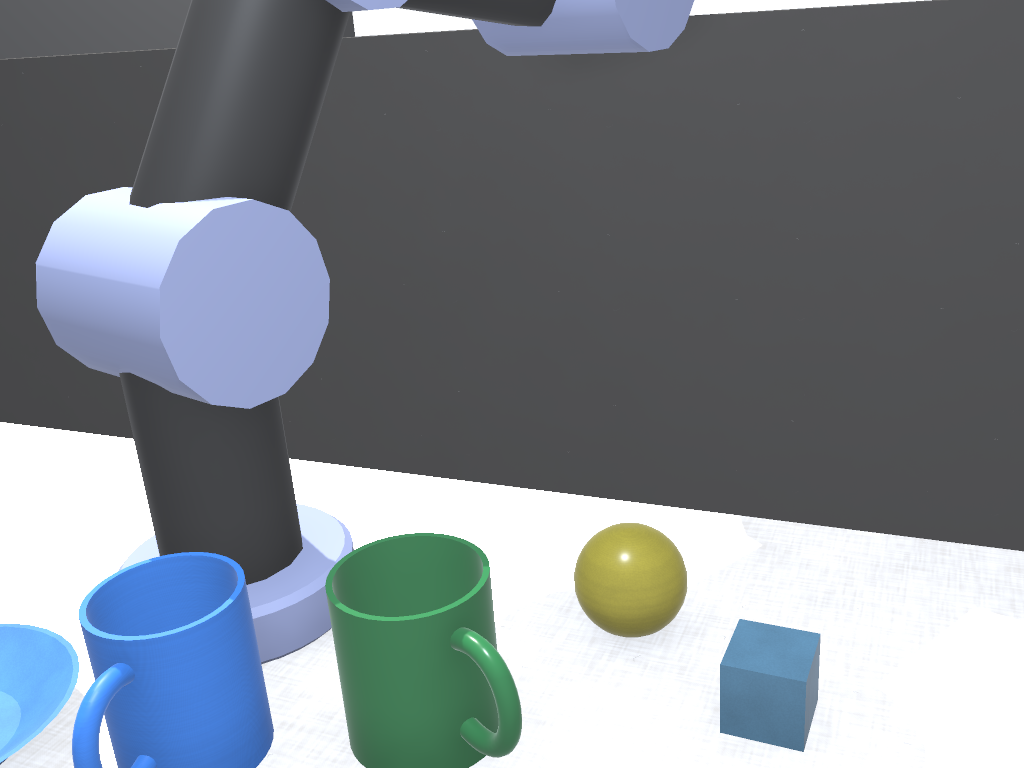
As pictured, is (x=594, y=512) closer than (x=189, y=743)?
No

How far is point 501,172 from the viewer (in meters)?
0.781

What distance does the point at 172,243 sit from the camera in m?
0.464

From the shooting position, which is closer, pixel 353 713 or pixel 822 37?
pixel 353 713

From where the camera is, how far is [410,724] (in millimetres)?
443

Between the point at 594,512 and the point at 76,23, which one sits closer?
the point at 594,512

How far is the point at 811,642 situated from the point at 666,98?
40.3 cm

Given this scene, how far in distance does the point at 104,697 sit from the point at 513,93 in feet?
1.679

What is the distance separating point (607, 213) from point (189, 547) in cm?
38.9

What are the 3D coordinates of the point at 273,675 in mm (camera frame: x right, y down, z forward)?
(-125, 153, 535)

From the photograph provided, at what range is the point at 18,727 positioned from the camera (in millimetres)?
503

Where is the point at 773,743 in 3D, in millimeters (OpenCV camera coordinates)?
(118, 162, 460)

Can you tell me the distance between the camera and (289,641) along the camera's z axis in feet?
1.787

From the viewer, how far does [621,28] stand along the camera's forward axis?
0.600 metres

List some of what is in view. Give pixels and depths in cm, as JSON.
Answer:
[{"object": "block", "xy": [769, 684], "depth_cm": 44.9}, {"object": "ball", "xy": [630, 580], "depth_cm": 51.2}]

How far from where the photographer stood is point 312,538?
59.8 centimetres

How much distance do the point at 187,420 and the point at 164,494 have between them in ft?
0.158

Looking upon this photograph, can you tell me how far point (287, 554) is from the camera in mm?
568
